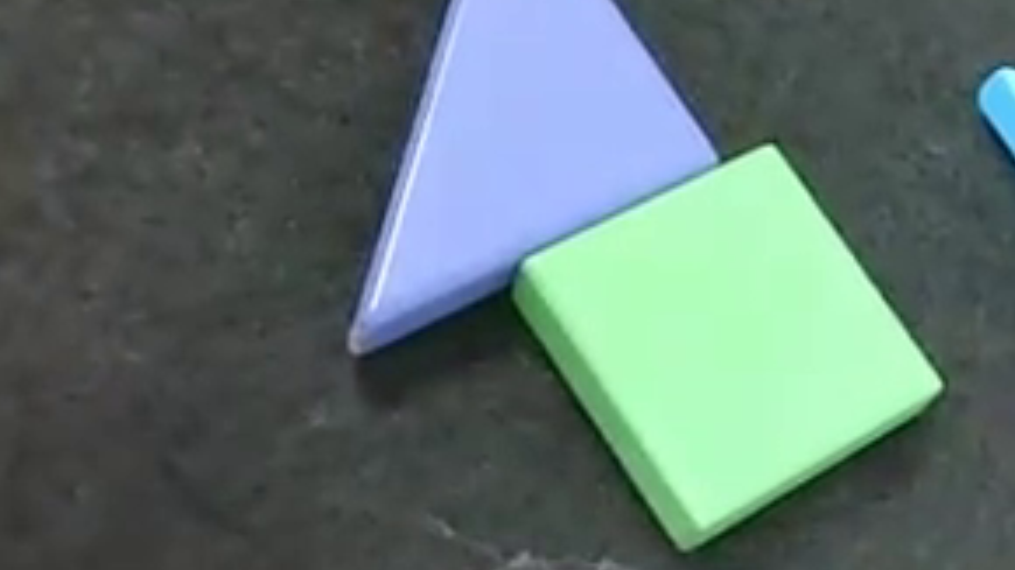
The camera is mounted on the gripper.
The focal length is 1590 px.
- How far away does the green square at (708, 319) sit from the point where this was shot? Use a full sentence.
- The camera depth at the green square at (708, 319) is 0.173 metres.
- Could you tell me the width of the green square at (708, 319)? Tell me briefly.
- The green square at (708, 319) has a width of 0.036 metres.
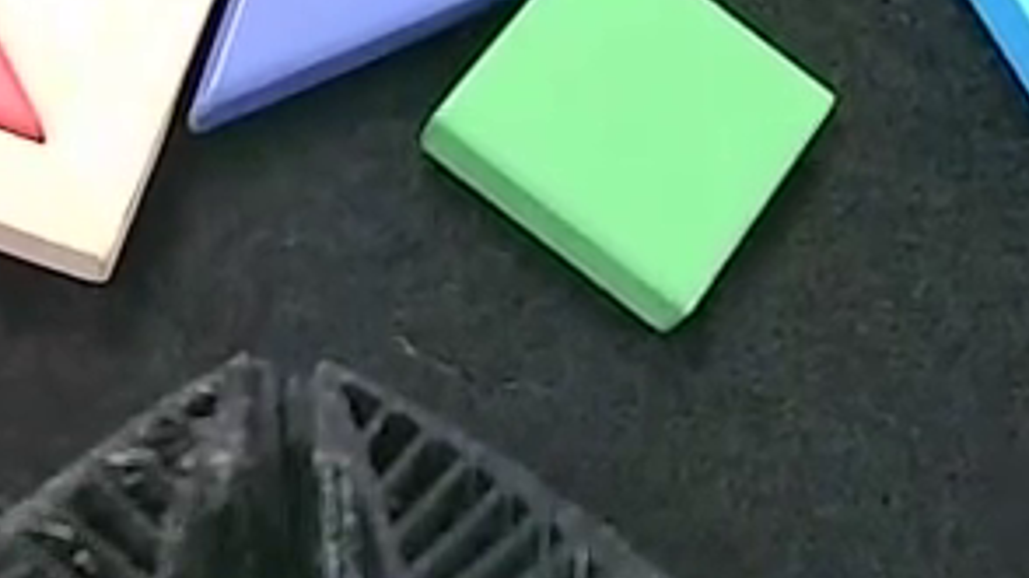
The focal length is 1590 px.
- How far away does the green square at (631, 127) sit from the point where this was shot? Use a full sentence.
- The camera depth at the green square at (631, 127) is 0.177 metres.
